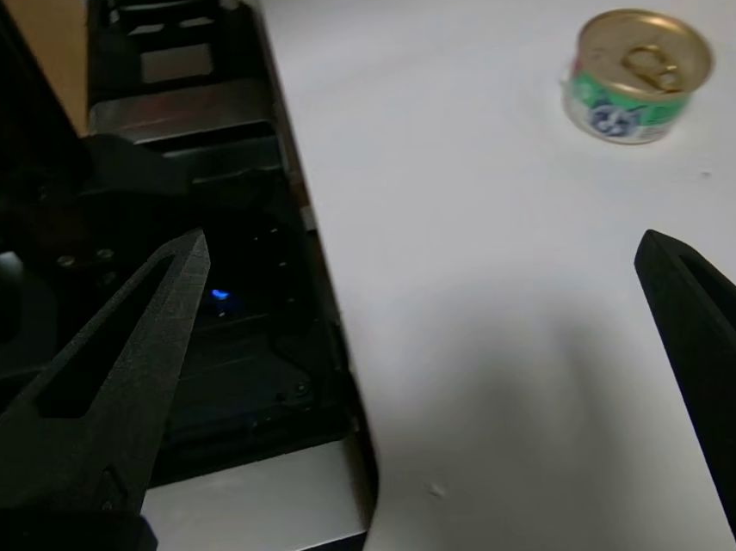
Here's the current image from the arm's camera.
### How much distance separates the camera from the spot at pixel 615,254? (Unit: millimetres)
264 millimetres

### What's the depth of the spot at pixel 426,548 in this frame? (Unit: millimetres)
194 millimetres

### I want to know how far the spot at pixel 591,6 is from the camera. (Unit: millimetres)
365 millimetres

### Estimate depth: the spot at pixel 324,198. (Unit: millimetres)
274 millimetres

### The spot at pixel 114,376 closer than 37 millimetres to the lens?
no

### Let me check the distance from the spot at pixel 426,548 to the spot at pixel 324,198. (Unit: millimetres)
160 millimetres

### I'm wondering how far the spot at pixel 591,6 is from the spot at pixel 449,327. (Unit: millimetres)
260 millimetres

